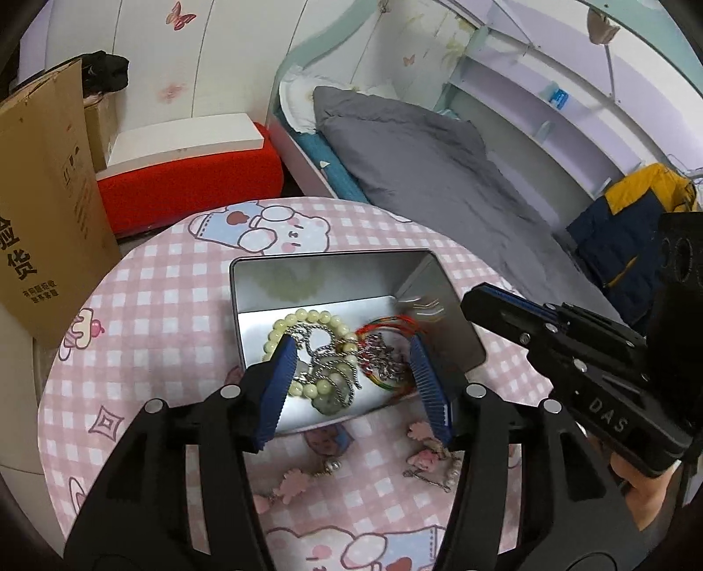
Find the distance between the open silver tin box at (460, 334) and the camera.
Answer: Around 17.5 cm
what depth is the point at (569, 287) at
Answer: Around 78.8 cm
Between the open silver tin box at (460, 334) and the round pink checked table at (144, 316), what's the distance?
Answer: Around 22.8 cm
